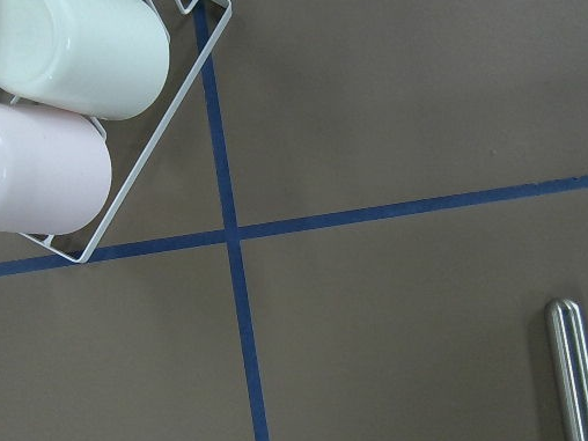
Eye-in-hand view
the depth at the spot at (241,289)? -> 15.6in.
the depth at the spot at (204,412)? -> 15.0in.
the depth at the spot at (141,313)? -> 15.3in.
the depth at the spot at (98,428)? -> 14.8in.
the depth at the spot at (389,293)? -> 15.8in.
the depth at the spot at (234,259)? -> 15.7in.
